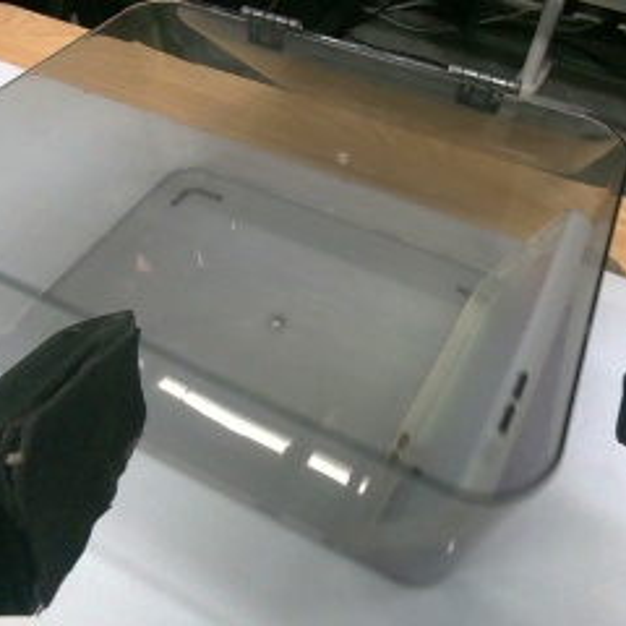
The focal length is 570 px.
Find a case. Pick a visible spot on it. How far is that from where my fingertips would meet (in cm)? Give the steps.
Where the fingertips would meet: pixel (366, 355), depth ≈ 11.2 cm
Case: pixel (236, 176), depth ≈ 33.9 cm
Forward = object depth - fingertip depth = 33.9 - 11.2 = 22.7 cm
Right of the fingertips ≈ -6.0 cm
Down from the fingertips ≈ -9.1 cm
Distance = sqrt(forward^2 + right^2 + down^2) = sqrt(22.7^2 + (-6.0)^2 + (-9.1)^2) = 25.2 cm
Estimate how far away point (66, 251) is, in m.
0.285
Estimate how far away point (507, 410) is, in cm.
17.0
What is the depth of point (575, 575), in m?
0.211
